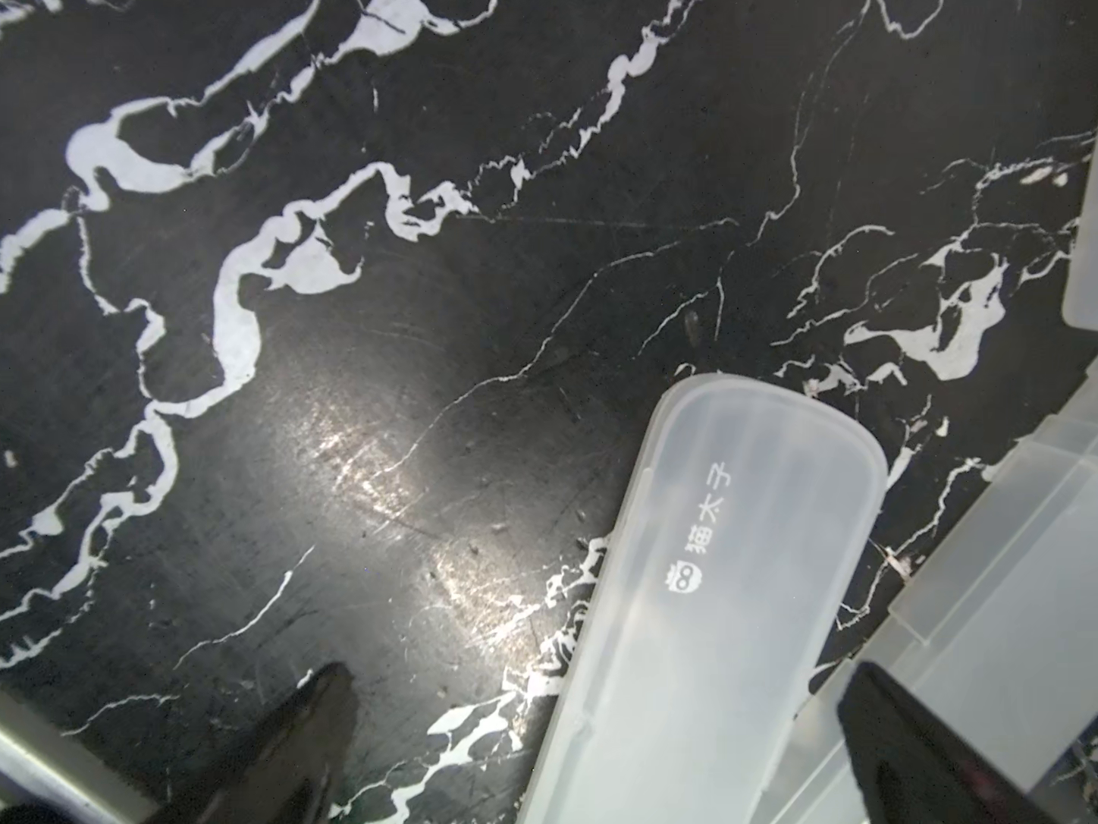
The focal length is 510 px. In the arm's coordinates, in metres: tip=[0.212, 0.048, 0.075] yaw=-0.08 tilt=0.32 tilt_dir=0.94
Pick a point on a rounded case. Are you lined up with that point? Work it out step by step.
Rounded case: at (719, 630)
Going straight down, the gripper lands at: (567, 531)
Offset right in the image ≈ 0.044 m
Offset up in the image ≈ -0.027 m
Image right, in the arm's axes = (cos(yaw), sin(yaw)) = (cos(-0.08), sin(-0.08)) = (0.997, -0.080)
Image up, in the arm's axes = (-sin(yaw), cos(yaw)) = (0.080, 0.997)
Move = offset right × image right + offset up × image up = 0.044 × (0.997, -0.080) + (-0.027) × (0.080, 0.997) = (0.042, -0.030) m
Target = tip + move = (0.212, 0.048) + (0.042, -0.030) = (0.254, 0.018) m
Length of the move = √(0.042² + (-0.030)²) = 0.052 m
Lined up (within 0.02 m)? 0.052 ≥ 0.02, so no
